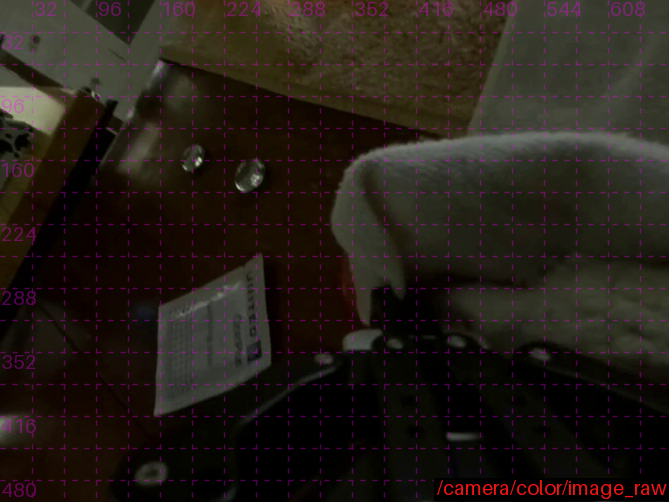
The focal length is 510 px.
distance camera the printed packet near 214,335 24.8 cm
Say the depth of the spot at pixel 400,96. 23.5 cm
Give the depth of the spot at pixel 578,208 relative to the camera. 13.8 cm
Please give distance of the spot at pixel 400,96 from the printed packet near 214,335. 14.3 cm
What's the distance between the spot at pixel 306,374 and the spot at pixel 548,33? 16.0 cm
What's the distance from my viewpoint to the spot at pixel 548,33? 19.5 cm
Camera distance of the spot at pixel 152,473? 8.3 cm
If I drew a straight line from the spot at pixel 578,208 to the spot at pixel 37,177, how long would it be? 46.0 cm
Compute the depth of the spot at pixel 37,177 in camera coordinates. 45.0 cm
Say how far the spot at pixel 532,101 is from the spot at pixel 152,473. 17.7 cm
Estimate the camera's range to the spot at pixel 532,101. 19.4 cm
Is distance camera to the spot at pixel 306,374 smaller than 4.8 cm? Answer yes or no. no
